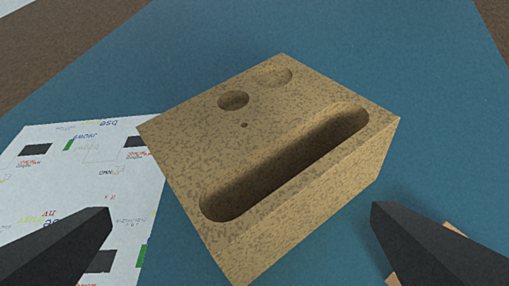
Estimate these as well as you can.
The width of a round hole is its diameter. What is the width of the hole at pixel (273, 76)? 32 millimeters
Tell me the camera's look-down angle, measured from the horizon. 48°
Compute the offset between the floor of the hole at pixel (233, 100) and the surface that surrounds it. 14 millimeters
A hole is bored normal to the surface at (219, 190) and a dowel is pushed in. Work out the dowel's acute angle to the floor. 0°
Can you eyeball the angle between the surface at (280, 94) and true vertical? 90°
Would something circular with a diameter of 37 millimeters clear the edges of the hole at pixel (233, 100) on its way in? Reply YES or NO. NO
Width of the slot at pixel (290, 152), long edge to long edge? 30 millimeters
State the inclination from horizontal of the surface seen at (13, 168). 0°
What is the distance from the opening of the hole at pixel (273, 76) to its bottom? 4 millimeters
